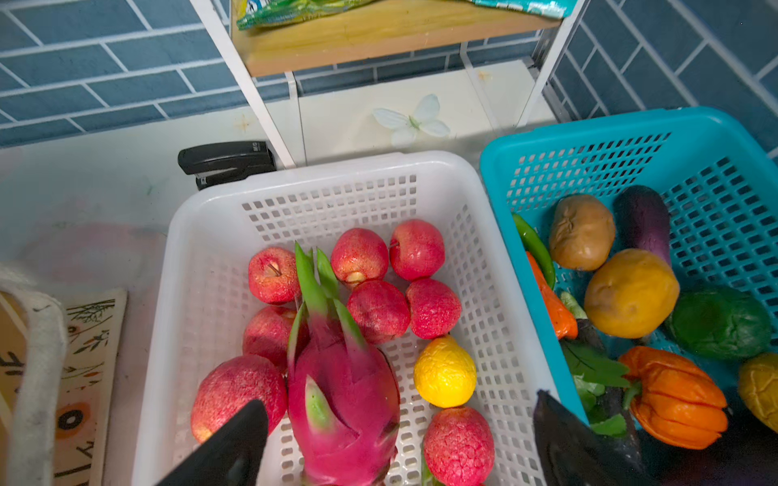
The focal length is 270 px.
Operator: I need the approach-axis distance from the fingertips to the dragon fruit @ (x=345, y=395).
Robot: Around 2.6 inches forward.
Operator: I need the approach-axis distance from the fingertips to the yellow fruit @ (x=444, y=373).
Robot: Around 3.9 inches forward.
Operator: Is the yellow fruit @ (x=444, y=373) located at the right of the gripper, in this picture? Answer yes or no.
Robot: yes
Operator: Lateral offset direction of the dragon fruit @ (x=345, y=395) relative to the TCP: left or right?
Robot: The answer is left.
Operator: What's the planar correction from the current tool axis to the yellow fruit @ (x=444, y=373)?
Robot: Go 1.7 inches right and 3.8 inches down.
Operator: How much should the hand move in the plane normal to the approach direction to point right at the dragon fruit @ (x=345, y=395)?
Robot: Move 1.3 inches left and 3.1 inches down.
